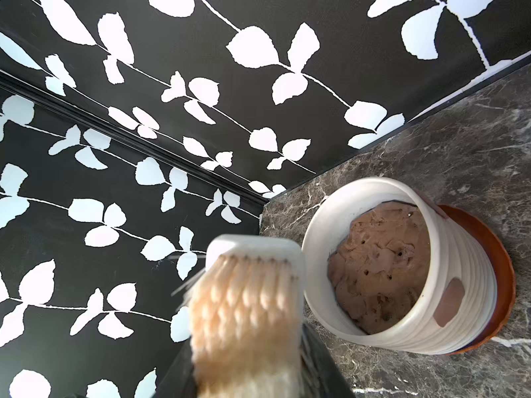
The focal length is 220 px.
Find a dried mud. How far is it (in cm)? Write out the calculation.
Pixel: (449, 300)
Endpoints: (439, 326), (460, 280)
Span in pixels = sqrt((460 - 439)^2 + (326 - 280)^2) = 51 px
Real span: about 4.9 cm
Distance = focal length * real span / span in pixels = 220 * 4.9 / 51 = 21.1 cm
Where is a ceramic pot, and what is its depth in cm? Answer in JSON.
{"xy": [477, 269], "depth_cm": 24.6}
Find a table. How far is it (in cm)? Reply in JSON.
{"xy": [504, 120], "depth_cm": 34.7}
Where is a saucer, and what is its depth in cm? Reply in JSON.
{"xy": [504, 272], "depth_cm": 27.3}
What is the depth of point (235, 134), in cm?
67.1
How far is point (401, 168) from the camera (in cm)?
46.8
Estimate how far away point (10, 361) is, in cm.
51.3
